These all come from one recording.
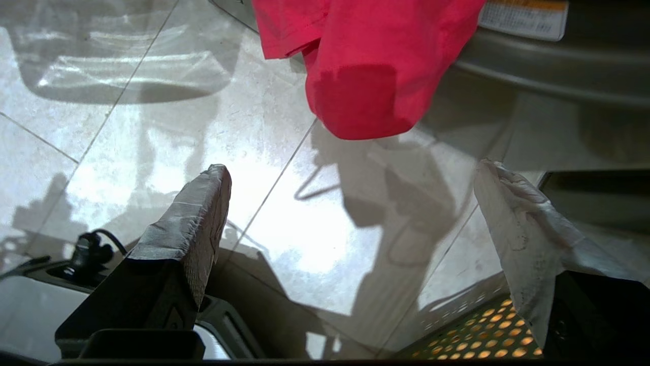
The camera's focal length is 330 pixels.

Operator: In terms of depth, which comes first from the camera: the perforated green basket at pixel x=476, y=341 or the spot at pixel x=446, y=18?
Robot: The spot at pixel x=446, y=18
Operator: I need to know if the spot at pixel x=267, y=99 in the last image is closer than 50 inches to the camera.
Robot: Yes
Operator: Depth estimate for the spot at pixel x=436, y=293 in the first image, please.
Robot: 25.3 inches
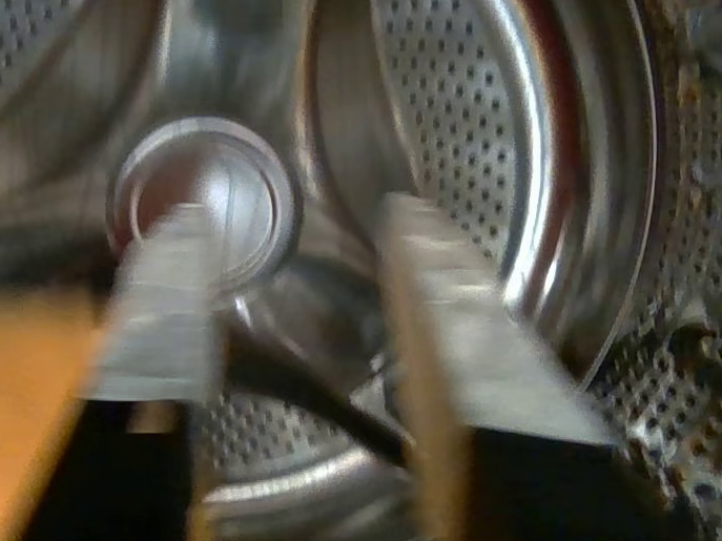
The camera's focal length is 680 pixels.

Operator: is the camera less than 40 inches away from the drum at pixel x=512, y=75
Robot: Yes
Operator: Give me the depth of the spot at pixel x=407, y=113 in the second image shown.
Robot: 17.9 inches
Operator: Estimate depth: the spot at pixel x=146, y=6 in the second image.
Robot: 16.1 inches
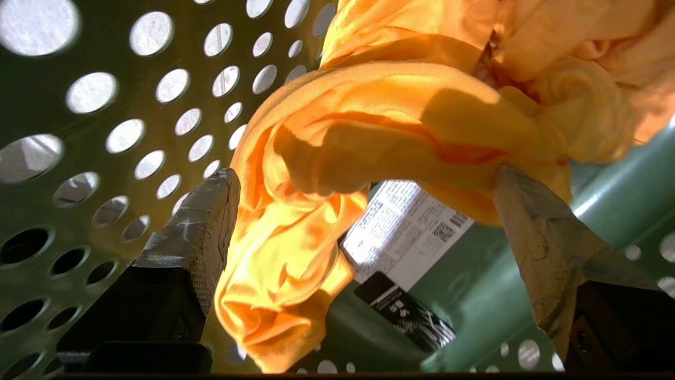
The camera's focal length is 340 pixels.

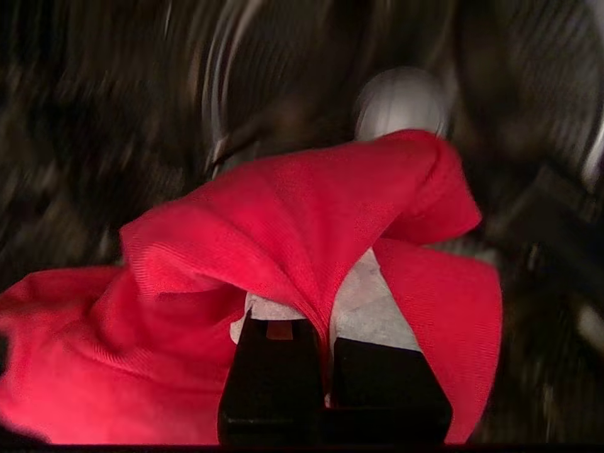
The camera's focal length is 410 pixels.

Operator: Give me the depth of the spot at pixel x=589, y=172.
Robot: 18.7 inches
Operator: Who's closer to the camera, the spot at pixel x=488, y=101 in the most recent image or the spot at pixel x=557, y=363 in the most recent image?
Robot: The spot at pixel x=557, y=363 in the most recent image
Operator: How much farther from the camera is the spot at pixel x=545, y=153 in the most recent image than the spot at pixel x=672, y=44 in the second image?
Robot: 3.6 inches
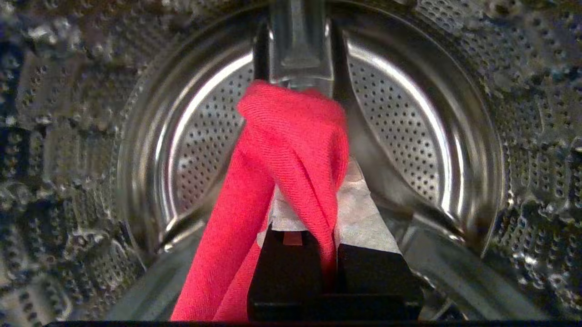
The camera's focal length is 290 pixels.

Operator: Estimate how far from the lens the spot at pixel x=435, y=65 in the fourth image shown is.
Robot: 18.7 inches
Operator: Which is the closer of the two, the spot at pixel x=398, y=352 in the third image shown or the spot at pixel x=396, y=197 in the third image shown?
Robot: The spot at pixel x=396, y=197 in the third image shown
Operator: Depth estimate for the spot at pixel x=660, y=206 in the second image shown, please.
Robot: 16.8 inches
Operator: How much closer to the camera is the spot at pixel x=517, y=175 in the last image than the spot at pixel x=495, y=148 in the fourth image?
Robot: 5.3 inches
